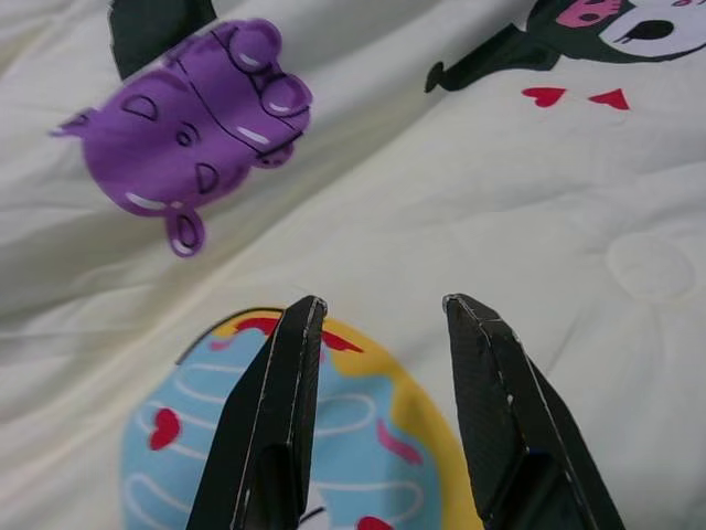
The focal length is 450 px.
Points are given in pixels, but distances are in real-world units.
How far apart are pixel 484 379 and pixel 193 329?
0.457 ft

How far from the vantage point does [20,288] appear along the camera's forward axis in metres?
0.18

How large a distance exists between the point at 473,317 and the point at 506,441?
2.7cm

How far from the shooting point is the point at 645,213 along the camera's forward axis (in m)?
0.21

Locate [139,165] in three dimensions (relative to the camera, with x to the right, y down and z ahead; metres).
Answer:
(-0.093, -0.042, 0.191)

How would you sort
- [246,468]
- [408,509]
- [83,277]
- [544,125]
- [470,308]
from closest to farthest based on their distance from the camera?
[246,468] → [470,308] → [408,509] → [83,277] → [544,125]

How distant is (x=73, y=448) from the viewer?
0.17 meters

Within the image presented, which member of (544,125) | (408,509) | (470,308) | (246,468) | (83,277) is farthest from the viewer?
(544,125)

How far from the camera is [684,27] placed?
0.26m

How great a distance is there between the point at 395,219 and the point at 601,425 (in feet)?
0.39

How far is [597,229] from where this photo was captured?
209 millimetres

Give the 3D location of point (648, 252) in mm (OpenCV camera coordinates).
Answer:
(129, -5, 199)

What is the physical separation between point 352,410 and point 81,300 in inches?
4.88

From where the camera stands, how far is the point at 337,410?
0.17m

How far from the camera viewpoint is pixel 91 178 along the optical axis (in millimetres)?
185

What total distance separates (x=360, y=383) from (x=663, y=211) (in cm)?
16.2

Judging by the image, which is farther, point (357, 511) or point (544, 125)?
point (544, 125)

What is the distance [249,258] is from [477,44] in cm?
19.7

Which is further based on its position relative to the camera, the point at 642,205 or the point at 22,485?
the point at 642,205

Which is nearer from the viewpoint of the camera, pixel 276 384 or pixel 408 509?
pixel 276 384

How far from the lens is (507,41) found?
0.29 metres

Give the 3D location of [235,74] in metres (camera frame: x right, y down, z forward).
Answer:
(-0.056, -0.087, 0.205)

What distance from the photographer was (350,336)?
18.4cm
